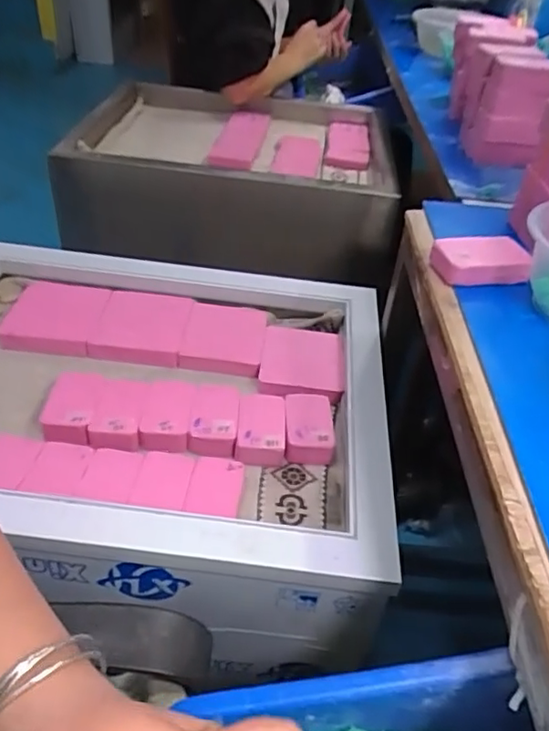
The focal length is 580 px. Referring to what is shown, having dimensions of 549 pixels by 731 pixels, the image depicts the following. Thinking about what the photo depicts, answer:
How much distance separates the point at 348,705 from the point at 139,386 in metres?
0.36

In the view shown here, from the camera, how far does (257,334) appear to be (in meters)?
0.70

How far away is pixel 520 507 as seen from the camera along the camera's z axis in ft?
0.98

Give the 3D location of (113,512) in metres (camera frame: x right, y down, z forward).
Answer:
(-0.126, 0.115, 0.451)

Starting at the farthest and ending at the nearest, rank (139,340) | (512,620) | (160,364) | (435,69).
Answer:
(435,69)
(139,340)
(160,364)
(512,620)

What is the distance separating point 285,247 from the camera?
0.88m

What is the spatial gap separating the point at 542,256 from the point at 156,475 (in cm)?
36.6

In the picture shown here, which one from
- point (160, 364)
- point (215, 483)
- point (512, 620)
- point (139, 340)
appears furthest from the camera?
point (139, 340)

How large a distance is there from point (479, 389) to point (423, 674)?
6.53 inches

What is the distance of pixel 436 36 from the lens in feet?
3.33

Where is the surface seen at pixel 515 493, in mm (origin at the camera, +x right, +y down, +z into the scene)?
(127, 68, 305)

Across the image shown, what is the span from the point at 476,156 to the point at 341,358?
11.83 inches

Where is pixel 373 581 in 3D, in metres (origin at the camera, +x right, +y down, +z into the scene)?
(0.074, 0.161, 0.430)

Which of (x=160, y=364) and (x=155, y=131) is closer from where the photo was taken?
(x=160, y=364)

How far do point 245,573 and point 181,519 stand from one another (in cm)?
6.6

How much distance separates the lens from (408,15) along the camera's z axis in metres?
1.26

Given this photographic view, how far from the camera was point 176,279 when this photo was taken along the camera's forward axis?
0.72 metres

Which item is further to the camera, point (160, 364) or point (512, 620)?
point (160, 364)

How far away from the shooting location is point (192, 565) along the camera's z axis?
43.5 centimetres

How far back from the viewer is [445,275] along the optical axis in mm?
463

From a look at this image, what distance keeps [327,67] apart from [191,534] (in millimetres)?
1126

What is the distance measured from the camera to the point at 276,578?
0.44m

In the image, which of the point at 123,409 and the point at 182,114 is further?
the point at 182,114
